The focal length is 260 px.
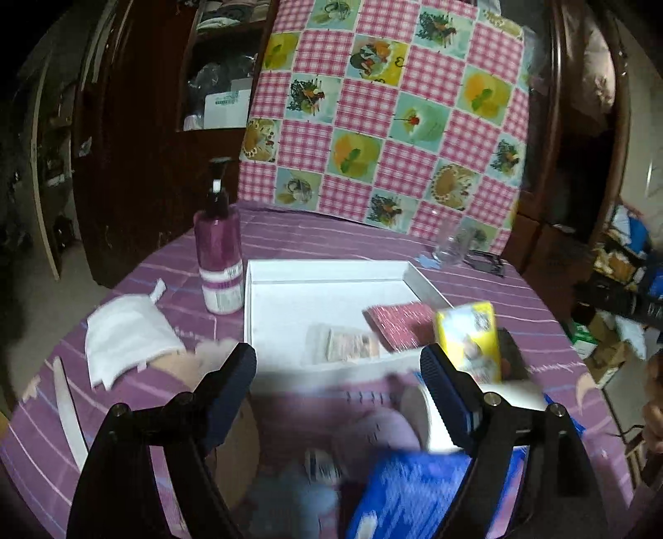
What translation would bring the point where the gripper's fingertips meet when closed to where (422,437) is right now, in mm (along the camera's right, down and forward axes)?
(68, 90, 33)

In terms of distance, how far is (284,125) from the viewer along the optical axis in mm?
531

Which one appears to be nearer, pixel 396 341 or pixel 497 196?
pixel 396 341

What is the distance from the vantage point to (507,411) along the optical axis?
0.197ft

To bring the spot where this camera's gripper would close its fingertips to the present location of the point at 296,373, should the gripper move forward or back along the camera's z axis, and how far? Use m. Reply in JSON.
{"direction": "forward", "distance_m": 0.084}

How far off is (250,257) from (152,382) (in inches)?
11.58

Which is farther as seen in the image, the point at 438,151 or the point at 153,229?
the point at 153,229

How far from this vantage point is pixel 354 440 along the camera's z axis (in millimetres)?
175

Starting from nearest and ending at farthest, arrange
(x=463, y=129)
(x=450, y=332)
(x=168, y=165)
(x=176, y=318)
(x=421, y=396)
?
(x=421, y=396) < (x=450, y=332) < (x=176, y=318) < (x=463, y=129) < (x=168, y=165)

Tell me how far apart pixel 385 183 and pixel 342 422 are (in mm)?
535

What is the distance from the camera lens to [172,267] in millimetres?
379

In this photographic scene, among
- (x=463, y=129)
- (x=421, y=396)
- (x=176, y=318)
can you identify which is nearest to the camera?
(x=421, y=396)

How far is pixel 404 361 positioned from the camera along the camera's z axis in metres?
0.25

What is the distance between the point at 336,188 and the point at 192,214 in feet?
1.58

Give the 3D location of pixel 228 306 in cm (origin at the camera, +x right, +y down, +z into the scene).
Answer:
(-13.6, 3.6, 29.9)

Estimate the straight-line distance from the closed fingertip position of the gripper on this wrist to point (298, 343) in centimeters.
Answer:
17.2

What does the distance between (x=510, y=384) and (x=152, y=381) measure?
37.0cm

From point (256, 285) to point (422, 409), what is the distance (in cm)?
28.7

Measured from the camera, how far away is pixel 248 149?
579mm

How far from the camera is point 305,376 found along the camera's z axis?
0.22 meters

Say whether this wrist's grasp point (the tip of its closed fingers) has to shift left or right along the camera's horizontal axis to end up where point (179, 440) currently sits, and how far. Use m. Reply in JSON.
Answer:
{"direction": "left", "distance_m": 0.044}

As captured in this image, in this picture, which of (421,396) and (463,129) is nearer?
(421,396)

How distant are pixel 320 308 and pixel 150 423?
300 mm

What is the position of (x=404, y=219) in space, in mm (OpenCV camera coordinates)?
(178, -155, 642)

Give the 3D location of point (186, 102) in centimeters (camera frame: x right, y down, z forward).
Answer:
(-47.1, -54.7, 54.6)

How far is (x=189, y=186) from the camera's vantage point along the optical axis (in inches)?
26.34

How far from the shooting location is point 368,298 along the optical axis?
38.7 centimetres
